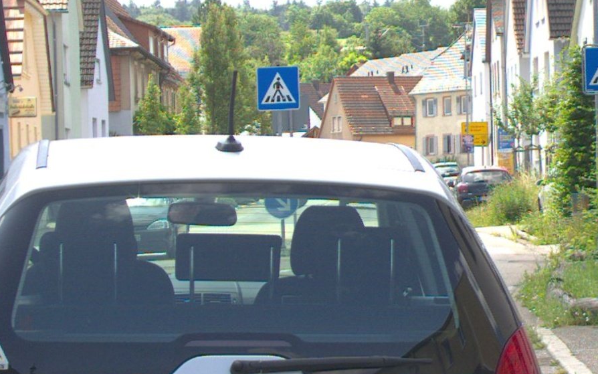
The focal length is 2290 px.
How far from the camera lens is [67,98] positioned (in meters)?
66.3

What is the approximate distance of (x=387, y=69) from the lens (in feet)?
128

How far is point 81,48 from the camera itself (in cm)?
7501

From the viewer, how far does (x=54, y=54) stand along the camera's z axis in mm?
64363

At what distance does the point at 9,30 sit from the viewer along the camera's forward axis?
53.8 m
